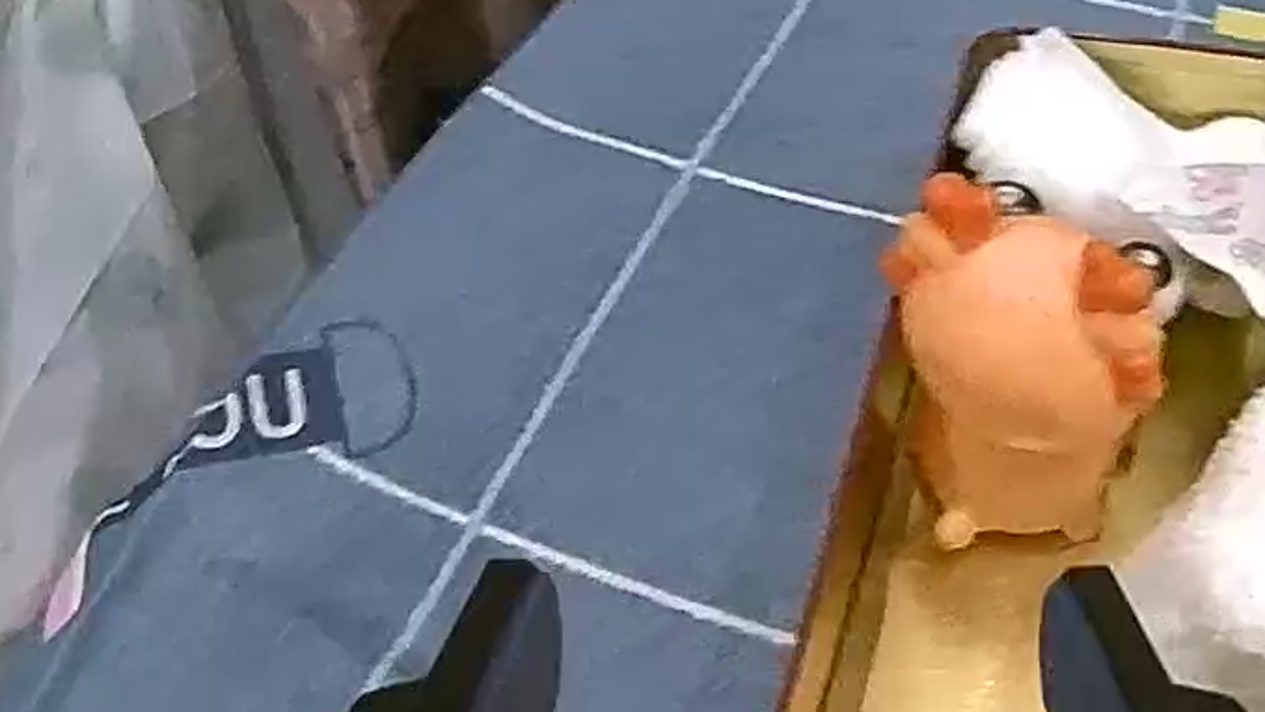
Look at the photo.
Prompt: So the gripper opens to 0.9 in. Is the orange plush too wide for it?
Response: Yep.

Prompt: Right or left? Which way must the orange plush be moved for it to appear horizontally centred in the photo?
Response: Left.

